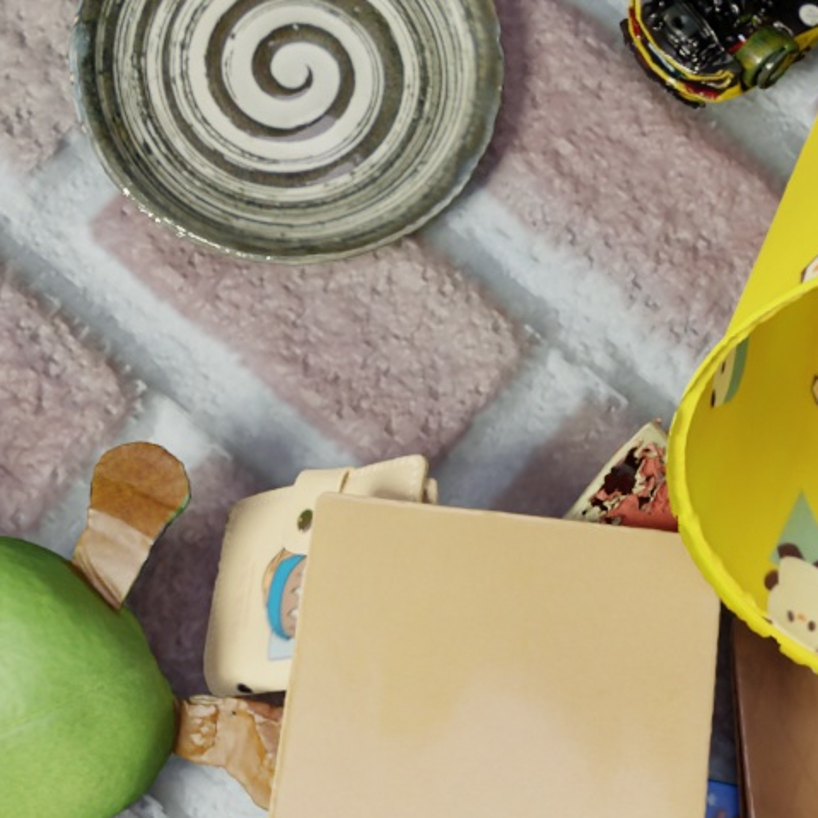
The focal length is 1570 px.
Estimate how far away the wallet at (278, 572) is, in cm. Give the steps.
Opposite edges: (408, 455), (216, 696)
True size ≈ 11.8 cm
Apparent size = √((408 − 216)² + (696 − 455)²) = 308 px
Distance = focal length × true size ÷ apparent size = 1570 × 11.8 ÷ 308 = 60.1 cm
